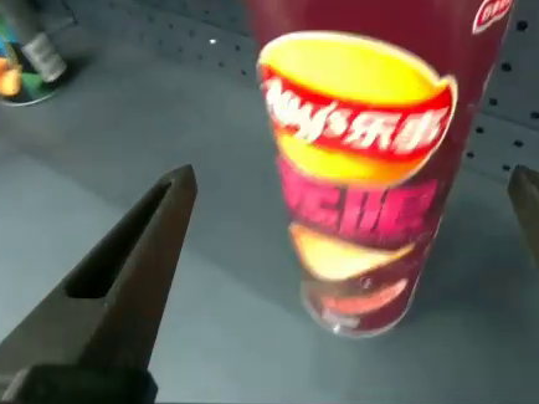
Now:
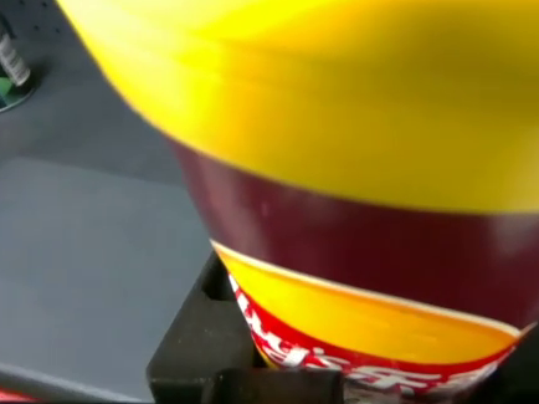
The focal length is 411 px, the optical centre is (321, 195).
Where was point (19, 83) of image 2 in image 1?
[49, 79]
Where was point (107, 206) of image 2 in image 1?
[73, 229]
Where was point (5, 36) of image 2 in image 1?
[40, 34]
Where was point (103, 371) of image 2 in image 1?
out of view
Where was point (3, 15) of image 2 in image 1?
[66, 3]
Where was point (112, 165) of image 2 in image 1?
[98, 183]
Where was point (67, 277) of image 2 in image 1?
[6, 302]
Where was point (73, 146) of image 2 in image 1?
[75, 153]
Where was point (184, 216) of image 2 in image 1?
hidden
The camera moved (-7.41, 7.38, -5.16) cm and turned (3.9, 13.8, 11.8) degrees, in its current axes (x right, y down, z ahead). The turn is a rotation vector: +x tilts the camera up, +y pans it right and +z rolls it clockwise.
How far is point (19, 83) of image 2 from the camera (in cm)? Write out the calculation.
Match in image 1: (49, 79)
Lens distortion: small
With the camera's turn undone = (49, 79) rotated by (-3.9, -13.8, -11.8) degrees = (-139, 167)
Shift in x = -139 − 19 = -158 px
Pixels from centre = -139 − 321 = -460 px
Depth = (focal length × move right − pixels from centre × move ahead) / shift = (411 × (-7.41) − (-460) × (-5.16)) / (-158) = (-3045.51 − 2373.6) / (-158) = -5419.11 / (-158) = 34.3 cm
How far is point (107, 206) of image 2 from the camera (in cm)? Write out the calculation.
Match in image 1: (73, 229)
Lens distortion: small
With the camera's turn undone = (73, 229) rotated by (-3.9, -13.8, -11.8) degrees = (-74, 340)
Shift in x = -74 − 107 = -181 px
Pixels from centre = -74 − 321 = -395 px
Depth = (focal length × move right − pixels from centre × move ahead) / shift = (411 × (-7.41) − (-395) × (-5.16)) / (-181) = (-3045.51 − 2038.2) / (-181) = -5083.71 / (-181) = 28.1 cm
